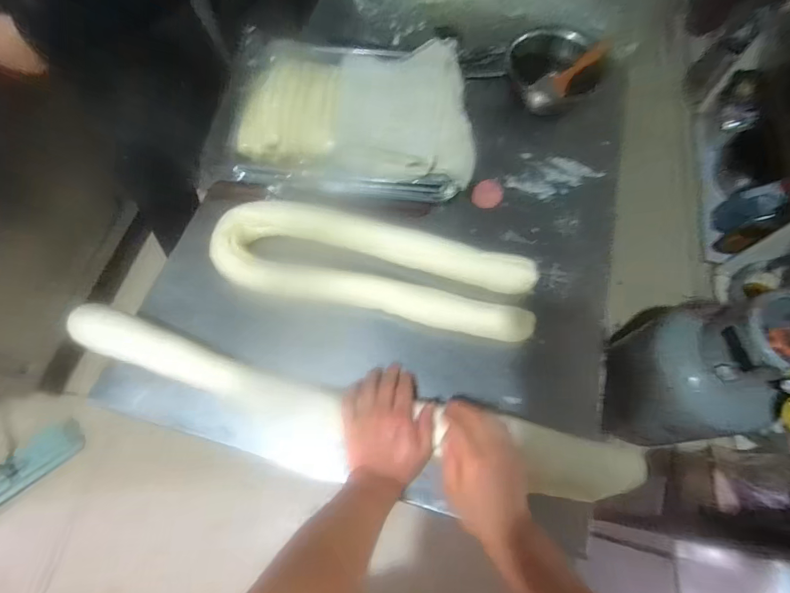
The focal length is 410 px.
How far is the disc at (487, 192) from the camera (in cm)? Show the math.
Edge pixels: (471, 194), (503, 194)
Actual span ~ 5.8 cm
Apparent span = 503 - 471 = 32 px
Depth = focal length * actual span / apparent span = 410 * 5.8 / 32 = 74.3 cm
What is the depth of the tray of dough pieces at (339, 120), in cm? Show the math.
Edge pixels: (230, 137), (474, 137)
Actual span ~ 40.9 cm
Apparent span = 474 - 230 = 244 px
Depth = focal length * actual span / apparent span = 410 * 40.9 / 244 = 68.7 cm
